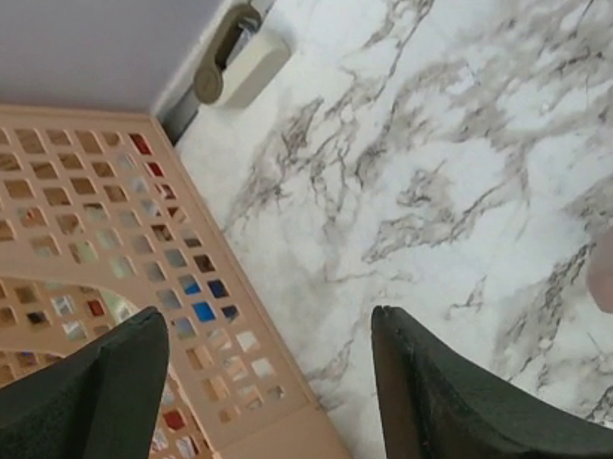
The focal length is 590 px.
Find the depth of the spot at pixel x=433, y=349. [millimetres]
109 mm

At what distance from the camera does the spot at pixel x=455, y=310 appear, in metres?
0.314 m

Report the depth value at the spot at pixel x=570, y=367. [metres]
0.279 m

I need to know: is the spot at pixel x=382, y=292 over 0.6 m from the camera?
no

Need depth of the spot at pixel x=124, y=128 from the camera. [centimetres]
43.0 cm

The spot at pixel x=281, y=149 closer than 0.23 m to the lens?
no

